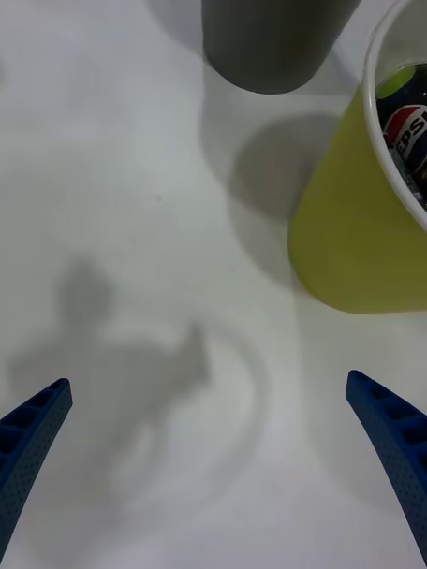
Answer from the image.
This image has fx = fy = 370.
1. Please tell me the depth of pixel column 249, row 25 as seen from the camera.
35.5 centimeters
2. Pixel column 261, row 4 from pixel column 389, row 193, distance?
25.5 centimeters
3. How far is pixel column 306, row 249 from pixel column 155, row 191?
17.5 centimeters
